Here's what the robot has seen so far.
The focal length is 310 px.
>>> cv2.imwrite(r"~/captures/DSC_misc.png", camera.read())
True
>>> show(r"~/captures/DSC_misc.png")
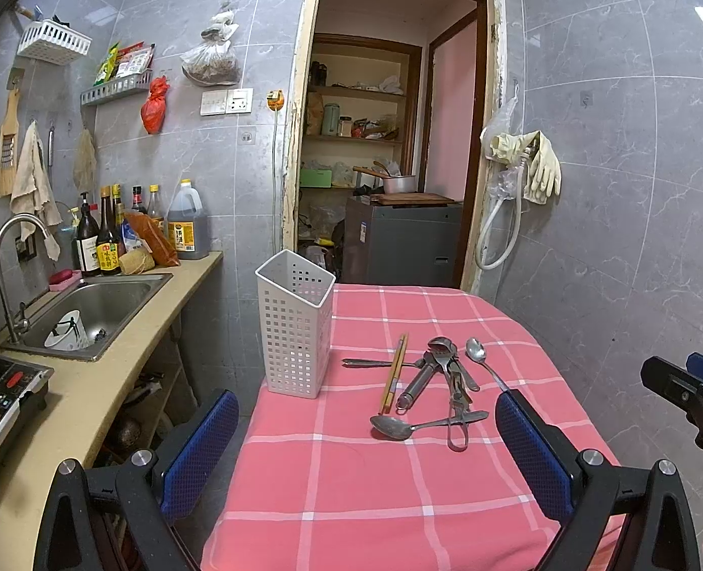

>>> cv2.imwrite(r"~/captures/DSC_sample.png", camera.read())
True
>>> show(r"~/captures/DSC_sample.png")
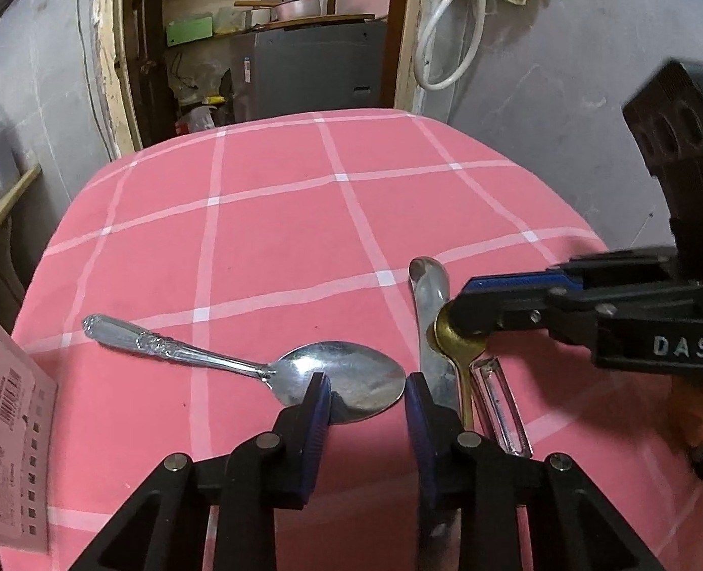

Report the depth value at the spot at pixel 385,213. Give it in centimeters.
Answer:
20.6 cm
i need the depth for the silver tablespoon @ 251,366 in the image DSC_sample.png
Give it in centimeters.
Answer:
13.0 cm
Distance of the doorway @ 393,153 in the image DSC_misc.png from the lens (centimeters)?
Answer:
225.0 cm
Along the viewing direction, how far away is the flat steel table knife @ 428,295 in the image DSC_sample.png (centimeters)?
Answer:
15.0 cm
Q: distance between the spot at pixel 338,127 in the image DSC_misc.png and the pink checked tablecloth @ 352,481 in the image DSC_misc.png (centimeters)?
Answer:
224.8 cm
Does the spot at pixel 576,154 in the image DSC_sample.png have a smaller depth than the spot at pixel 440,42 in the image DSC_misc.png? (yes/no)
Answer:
yes
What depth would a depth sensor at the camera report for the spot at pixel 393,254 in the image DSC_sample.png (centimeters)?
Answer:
18.1 cm
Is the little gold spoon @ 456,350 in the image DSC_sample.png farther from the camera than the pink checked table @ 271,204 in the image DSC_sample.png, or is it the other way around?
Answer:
the pink checked table
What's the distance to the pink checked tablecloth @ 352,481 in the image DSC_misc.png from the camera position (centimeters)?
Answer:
25.4 cm
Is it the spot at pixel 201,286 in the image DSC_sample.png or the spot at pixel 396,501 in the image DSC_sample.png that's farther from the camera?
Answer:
the spot at pixel 201,286 in the image DSC_sample.png
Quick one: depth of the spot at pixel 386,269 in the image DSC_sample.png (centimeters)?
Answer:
17.3 cm
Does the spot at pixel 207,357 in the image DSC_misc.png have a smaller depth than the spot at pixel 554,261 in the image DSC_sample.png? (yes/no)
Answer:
no
